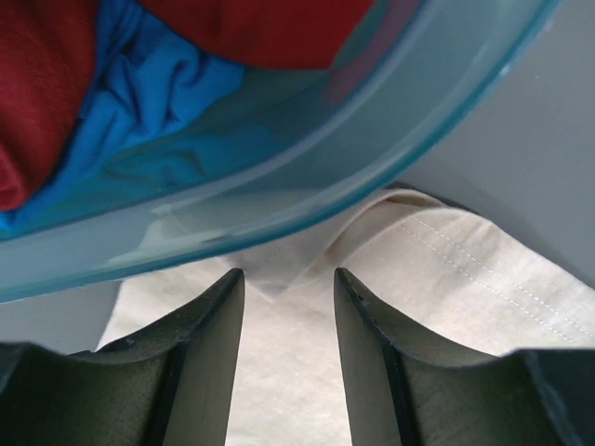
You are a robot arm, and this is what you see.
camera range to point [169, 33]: 111 millimeters.
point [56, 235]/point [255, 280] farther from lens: Point [255, 280].
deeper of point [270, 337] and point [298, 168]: Point [270, 337].
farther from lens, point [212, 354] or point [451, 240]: Point [451, 240].
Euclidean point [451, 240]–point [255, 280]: 84 millimeters.
